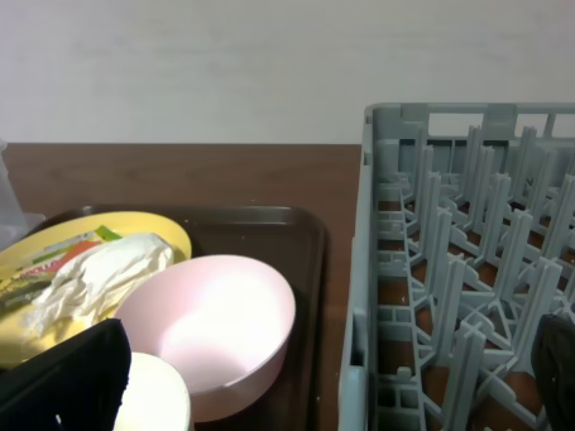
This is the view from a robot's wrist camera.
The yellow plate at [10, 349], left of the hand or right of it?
left
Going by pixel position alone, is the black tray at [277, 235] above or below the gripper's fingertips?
Above.
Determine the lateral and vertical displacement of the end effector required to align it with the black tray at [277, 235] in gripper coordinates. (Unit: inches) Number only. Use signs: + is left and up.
(+1.8, -5.1)
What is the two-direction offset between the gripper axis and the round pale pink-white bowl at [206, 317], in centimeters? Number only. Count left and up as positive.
(+8.6, -12.9)
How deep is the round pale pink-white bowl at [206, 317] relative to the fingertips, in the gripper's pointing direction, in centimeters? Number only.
16.6
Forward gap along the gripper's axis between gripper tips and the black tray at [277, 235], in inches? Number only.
11.4
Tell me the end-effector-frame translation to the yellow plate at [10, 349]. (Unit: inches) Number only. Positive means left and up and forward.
(+8.9, -5.7, +5.9)
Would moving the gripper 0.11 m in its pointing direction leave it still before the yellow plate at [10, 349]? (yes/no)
Yes.
